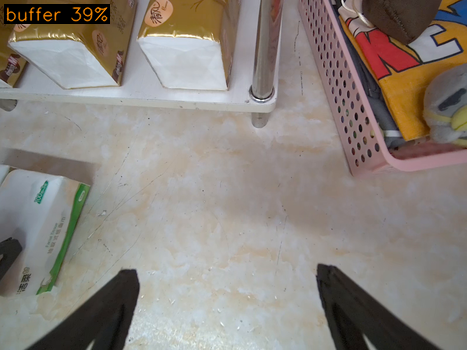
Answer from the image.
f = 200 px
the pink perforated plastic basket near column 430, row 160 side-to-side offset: right by 19.1 centimeters
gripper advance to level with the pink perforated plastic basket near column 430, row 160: 10.9 centimeters
